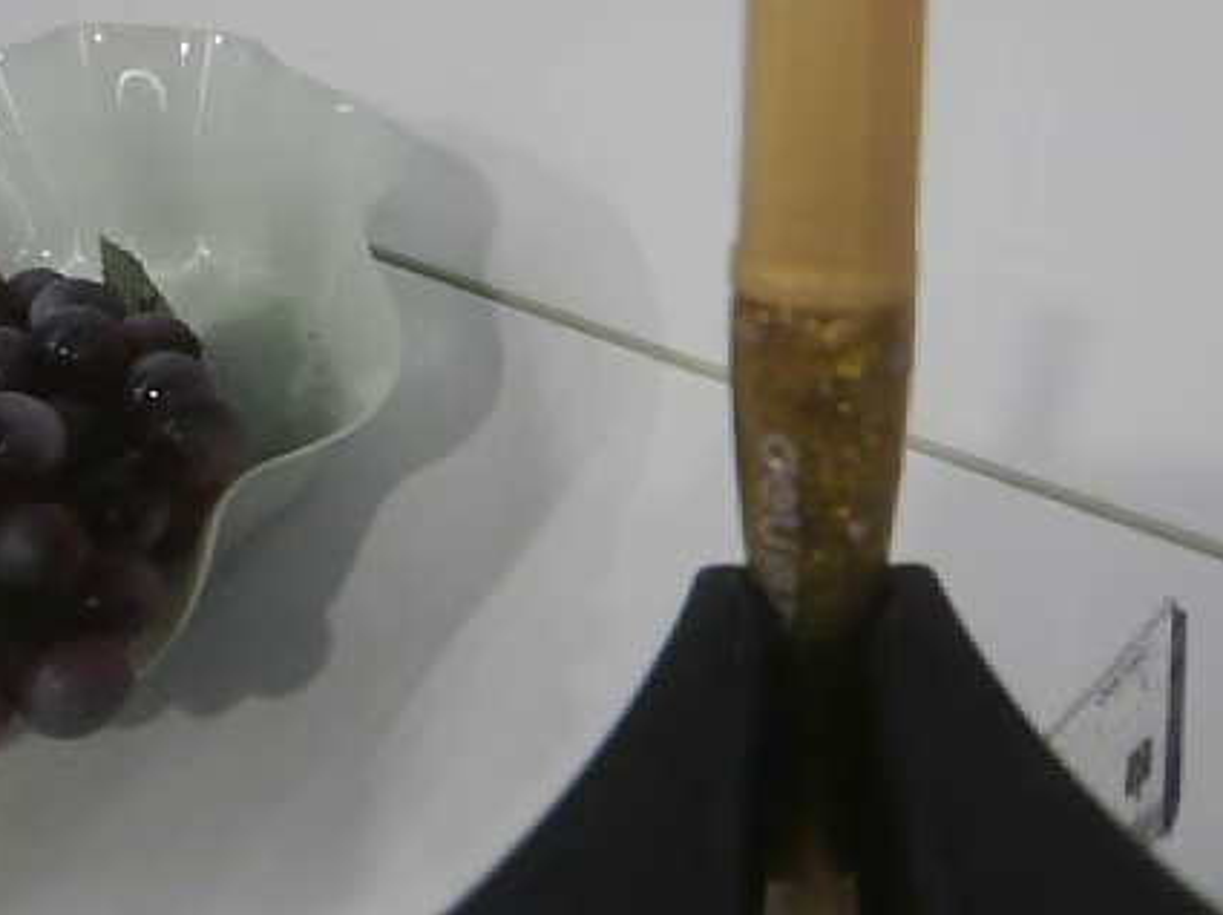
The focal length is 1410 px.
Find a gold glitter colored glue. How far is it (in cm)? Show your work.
Location: (824, 266)
Opposite edges: (738, 434), (902, 441)
Size in pixels = √((902 - 738)² + (441 - 434)²) = 164 px
Actual size ≈ 1.2 cm
Distance = focal length · actual size / size in pixels = 1410 · 1.2 / 164 = 10.3 cm
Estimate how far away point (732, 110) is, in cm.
43.2
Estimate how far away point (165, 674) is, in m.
0.32
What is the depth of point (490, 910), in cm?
7.2
